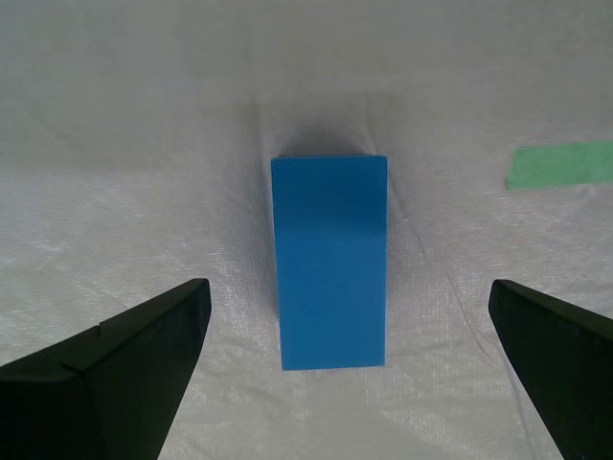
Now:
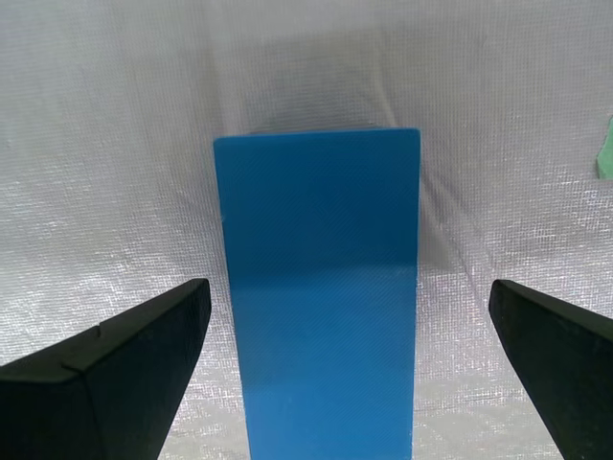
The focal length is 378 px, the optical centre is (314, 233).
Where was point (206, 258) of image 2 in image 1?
[245, 240]
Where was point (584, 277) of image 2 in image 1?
[503, 257]
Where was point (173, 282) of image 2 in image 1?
[221, 258]
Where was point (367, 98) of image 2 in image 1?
[356, 135]
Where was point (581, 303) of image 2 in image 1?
[502, 275]
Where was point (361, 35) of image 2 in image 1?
[353, 96]
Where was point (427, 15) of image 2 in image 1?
[394, 85]
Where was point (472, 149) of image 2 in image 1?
[425, 169]
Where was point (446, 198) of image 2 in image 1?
[409, 202]
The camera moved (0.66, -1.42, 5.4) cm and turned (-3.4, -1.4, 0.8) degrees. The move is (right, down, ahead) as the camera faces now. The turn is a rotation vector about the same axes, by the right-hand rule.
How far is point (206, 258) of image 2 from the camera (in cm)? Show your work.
Match in image 1: (245, 240)
Lens distortion: small
Corrected for the turn = (245, 240) rotated by (3.4, 1.4, -0.8) degrees = (254, 218)
Shift in x = 254 − 206 = 48 px
Pixels from centre = 254 − 314 = -60 px
Depth = (focal length × move right − pixels from centre × move ahead) ÷ shift = (378 × 0.66 − (-60) × 5.4) ÷ 48 = (249.48 − (-324)) ÷ 48 = 573.48 ÷ 48 = 11.9 cm
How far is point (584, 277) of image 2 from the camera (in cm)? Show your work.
Match in image 1: (503, 257)
Lens distortion: small
Corrected for the turn = (503, 257) rotated by (3.4, 1.4, -0.8) degrees = (514, 232)
Shift in x = 514 − 584 = -70 px
Pixels from centre = 514 − 314 = 200 px
Depth = (focal length × move right − pixels from centre × move ahead) ÷ shift = (378 × 0.66 − 200 × 5.4) ÷ (-70) = (249.48 − 1080) ÷ (-70) = -830.52 ÷ (-70) = 11.9 cm
